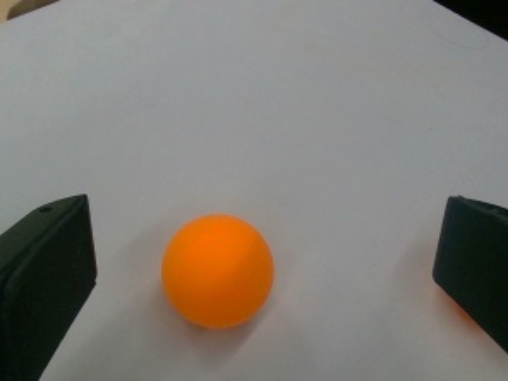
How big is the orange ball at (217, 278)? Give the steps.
Real size ≈ 3.8 cm
Edges: (217, 215), (217, 326)
Size in the image = 326 - 215 = 111 px
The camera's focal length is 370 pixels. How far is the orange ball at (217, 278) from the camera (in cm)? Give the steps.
Depth = focal length × real size / size in the image = 370 × 3.8 / 111 = 12.7 cm
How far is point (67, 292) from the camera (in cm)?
8.2
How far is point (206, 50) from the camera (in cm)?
22.8
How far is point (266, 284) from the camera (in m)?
0.130
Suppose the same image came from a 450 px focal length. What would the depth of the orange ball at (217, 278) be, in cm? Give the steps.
Depth = focal length × real size / size in the image = 450 × 3.8 / 111 = 15.4 cm
